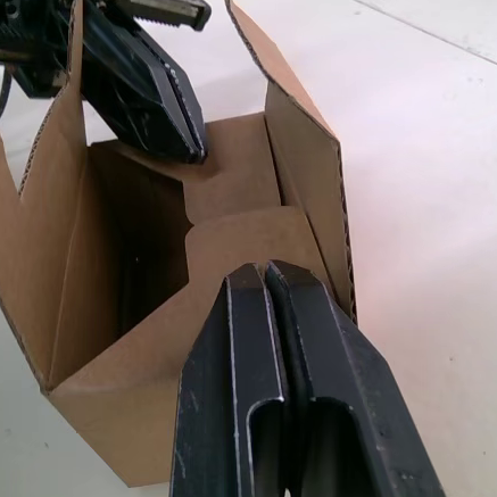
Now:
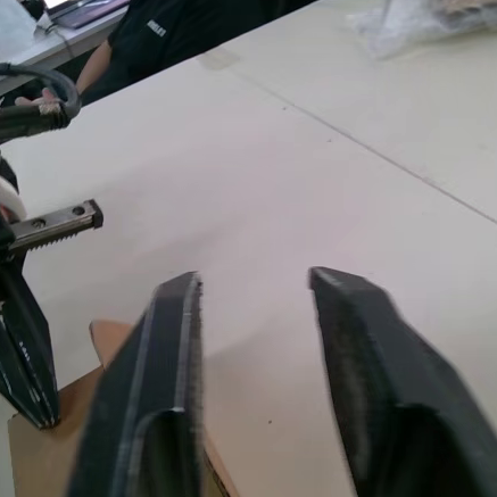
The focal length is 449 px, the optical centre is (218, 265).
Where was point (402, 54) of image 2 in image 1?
out of view
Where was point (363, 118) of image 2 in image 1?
out of view
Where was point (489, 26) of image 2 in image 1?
out of view
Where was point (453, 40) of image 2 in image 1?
out of view
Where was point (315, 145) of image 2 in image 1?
[342, 16]
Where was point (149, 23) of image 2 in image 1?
out of view
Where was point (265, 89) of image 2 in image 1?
out of view
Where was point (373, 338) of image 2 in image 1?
on the gripper
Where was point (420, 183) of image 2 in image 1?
[462, 52]
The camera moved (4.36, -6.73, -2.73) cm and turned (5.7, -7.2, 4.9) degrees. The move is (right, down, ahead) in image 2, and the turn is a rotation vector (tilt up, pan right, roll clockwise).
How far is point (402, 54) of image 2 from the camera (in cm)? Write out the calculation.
Match in image 1: out of view, so can't triangulate
Estimated depth ≈ 44.3 cm
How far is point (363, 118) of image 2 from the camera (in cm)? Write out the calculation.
Match in image 1: out of view, so can't triangulate
Estimated depth ≈ 38.1 cm
